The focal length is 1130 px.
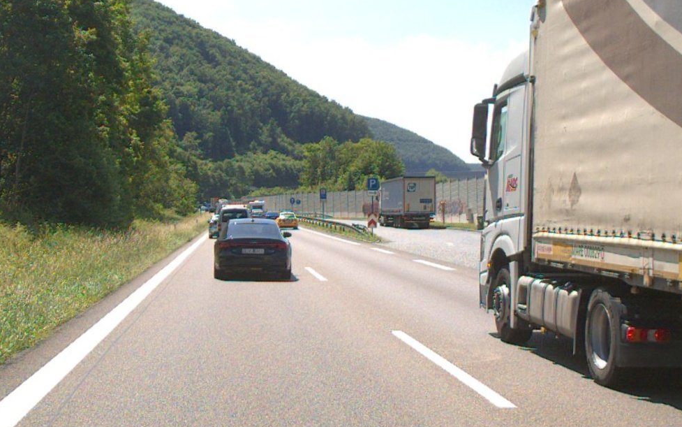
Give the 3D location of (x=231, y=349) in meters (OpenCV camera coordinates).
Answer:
(-1.27, 1.50, 12.99)

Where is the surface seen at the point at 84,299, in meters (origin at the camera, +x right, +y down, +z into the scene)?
(-4.27, 1.37, 18.54)

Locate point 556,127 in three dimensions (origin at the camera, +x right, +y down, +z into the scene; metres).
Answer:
(2.30, -0.87, 12.25)

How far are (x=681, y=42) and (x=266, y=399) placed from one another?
4.31 metres

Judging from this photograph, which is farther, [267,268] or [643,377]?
[267,268]

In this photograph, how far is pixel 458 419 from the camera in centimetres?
868

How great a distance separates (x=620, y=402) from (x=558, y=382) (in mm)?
1054

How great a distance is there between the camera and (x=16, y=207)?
43.9m

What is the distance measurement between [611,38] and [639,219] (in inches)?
71.4

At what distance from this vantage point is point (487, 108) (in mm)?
14662

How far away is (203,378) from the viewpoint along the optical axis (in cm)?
1058

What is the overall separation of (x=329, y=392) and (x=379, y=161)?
2070 inches

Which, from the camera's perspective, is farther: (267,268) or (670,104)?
(267,268)

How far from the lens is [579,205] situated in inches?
452

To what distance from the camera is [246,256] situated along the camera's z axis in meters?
26.0

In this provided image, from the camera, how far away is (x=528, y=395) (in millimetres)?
9928

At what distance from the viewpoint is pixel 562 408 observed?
9.45 meters

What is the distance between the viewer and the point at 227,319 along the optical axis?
1657 cm

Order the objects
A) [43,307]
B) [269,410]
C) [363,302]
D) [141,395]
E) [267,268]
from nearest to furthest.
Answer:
[269,410]
[141,395]
[43,307]
[363,302]
[267,268]

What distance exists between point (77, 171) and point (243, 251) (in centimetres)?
2210

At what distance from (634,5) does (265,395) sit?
455 cm

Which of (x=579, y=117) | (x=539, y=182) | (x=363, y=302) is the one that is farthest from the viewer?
(x=363, y=302)

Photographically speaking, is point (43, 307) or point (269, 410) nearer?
point (269, 410)
